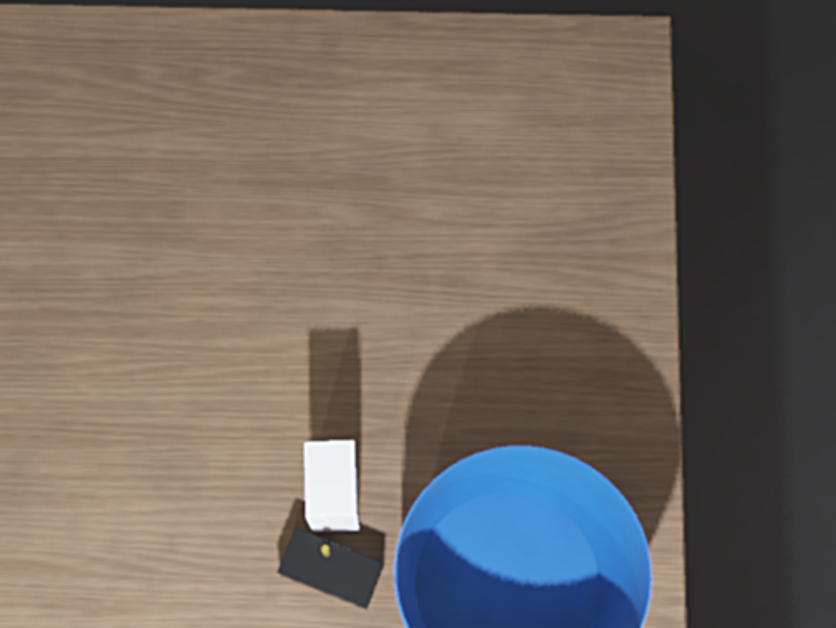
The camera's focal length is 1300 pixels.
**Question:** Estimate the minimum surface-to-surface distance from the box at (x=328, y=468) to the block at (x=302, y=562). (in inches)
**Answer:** 0.2

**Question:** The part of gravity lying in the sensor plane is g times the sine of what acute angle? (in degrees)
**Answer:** 16

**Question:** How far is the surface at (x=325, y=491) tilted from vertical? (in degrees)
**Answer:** 90

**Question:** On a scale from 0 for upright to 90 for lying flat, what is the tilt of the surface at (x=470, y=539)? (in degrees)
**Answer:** 90

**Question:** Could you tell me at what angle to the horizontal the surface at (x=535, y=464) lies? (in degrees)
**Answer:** 85

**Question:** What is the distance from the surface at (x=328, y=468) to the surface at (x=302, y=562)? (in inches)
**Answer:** 3.6

